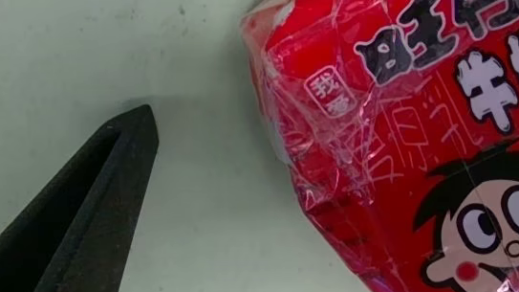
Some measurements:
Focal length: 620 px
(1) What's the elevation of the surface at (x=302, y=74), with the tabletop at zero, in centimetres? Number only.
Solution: 2.6
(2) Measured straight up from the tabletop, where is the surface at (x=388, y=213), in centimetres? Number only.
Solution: 2.6
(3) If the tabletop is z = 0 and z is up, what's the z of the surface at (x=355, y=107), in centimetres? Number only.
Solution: 2.5
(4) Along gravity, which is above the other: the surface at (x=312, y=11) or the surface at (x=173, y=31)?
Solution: surface at (x=312, y=11)
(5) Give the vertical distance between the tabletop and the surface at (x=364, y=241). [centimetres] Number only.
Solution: 2.4
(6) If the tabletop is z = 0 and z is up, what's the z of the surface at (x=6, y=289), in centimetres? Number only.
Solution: 4.8
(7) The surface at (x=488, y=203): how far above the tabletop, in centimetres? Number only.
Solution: 3.2
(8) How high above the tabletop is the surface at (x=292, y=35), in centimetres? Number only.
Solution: 2.6
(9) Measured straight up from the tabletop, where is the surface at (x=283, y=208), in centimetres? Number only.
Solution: 0.0
